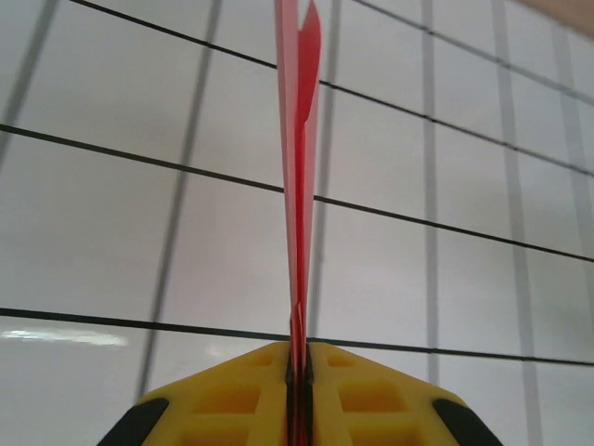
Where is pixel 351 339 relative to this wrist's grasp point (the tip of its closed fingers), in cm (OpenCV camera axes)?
(3.7, 4.5, 16.0)

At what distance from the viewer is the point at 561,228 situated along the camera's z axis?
0.362 m

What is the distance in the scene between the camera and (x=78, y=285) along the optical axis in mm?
203

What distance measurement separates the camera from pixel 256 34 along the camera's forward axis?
0.936 ft

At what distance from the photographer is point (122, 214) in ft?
0.722

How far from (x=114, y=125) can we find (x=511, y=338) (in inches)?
13.55

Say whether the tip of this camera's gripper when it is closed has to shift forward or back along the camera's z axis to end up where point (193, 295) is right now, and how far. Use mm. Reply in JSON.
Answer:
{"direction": "forward", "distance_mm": 130}

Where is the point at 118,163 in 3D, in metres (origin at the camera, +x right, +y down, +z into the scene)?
(-0.109, -0.038, 0.226)

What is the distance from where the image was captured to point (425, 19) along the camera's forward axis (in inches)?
14.28

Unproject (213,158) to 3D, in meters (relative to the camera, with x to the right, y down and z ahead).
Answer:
(-0.056, -0.045, 0.249)

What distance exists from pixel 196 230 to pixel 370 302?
13.3 centimetres

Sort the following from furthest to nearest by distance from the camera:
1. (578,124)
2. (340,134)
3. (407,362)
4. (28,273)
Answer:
(578,124), (340,134), (407,362), (28,273)

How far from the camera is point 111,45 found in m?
0.242

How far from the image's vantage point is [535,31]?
1.405ft

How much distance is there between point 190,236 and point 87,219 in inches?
2.33

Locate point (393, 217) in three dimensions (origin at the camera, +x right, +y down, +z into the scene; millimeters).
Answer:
(77, -6, 290)

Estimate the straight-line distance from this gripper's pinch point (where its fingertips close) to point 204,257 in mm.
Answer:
150

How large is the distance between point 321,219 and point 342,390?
0.203 meters

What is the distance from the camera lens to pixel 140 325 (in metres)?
0.209

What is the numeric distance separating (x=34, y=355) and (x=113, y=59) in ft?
0.605

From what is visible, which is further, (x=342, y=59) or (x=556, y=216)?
(x=556, y=216)

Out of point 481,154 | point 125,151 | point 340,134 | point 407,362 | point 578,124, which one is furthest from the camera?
point 578,124

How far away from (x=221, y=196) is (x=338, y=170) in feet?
0.306

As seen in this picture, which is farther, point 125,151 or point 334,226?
point 334,226

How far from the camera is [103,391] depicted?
19.5 centimetres

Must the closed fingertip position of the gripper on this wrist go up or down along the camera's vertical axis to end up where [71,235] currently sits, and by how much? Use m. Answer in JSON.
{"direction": "up", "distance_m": 0.028}

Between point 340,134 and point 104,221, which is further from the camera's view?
point 340,134
